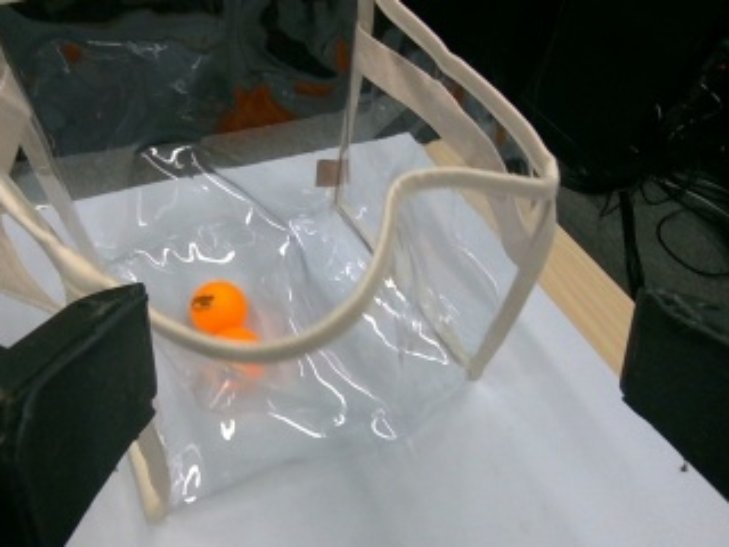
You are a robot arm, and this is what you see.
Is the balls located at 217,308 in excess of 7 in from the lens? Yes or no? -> Yes.
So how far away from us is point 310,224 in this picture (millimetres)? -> 446 mm.
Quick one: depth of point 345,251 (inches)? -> 17.0 in.
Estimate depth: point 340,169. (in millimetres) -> 426 mm.
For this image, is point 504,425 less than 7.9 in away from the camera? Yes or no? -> No.
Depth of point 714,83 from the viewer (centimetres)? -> 156.0 cm.
